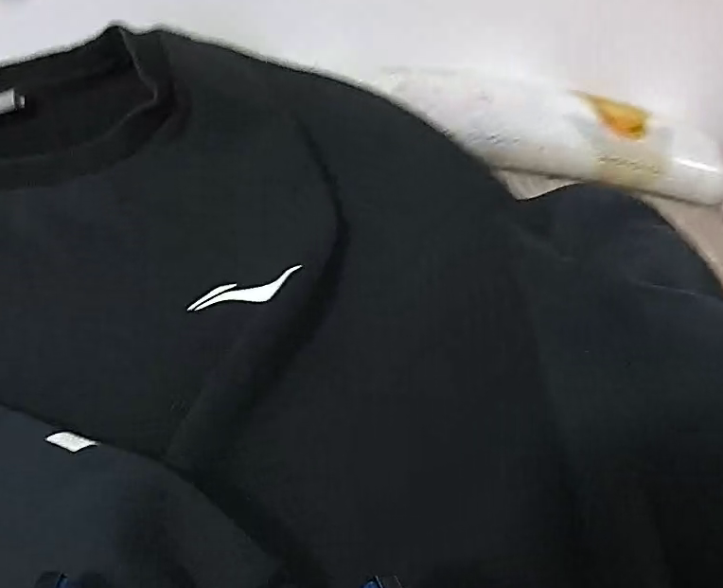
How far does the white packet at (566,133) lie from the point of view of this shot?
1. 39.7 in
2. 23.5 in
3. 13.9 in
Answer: 3. 13.9 in
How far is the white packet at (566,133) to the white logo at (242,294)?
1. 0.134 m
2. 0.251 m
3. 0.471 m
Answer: 2. 0.251 m
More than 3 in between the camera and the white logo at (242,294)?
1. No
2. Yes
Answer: 2. Yes
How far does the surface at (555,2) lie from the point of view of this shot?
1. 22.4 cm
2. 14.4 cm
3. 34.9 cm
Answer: 3. 34.9 cm
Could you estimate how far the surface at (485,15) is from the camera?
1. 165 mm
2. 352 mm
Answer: 2. 352 mm
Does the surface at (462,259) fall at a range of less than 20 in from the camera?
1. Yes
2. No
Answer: 1. Yes
